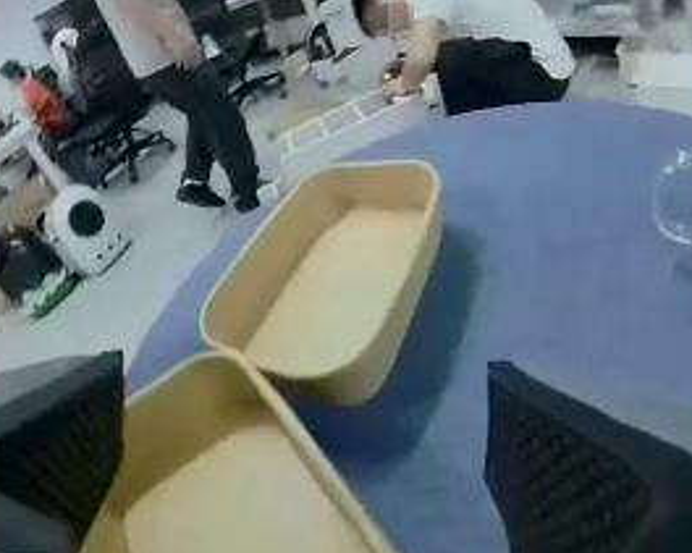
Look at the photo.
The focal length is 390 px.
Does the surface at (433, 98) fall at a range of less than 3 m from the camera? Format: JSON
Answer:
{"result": true}
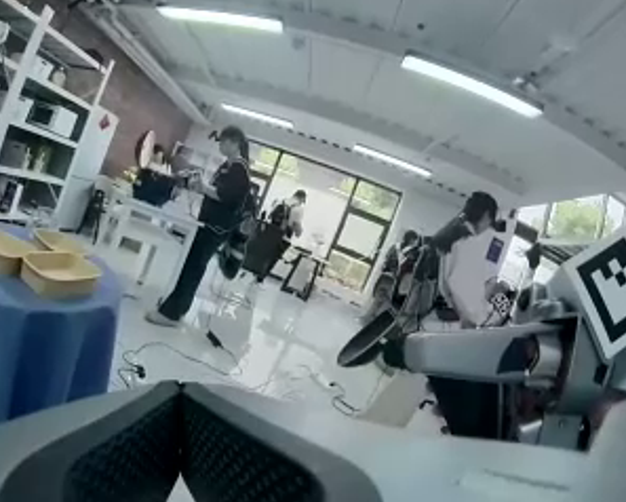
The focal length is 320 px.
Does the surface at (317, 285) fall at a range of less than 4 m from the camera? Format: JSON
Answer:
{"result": false}
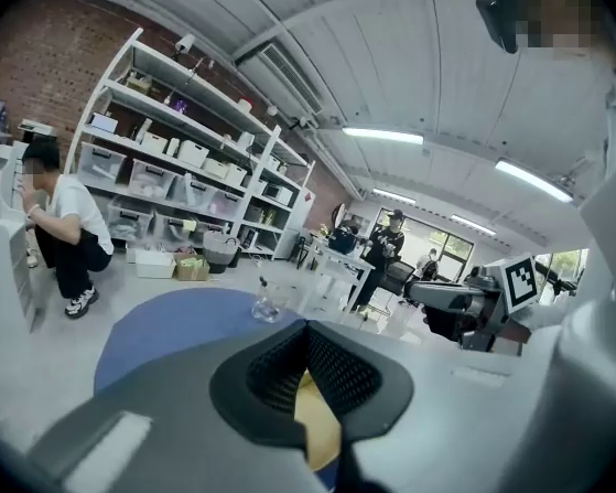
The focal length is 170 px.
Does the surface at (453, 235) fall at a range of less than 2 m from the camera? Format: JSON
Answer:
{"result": false}
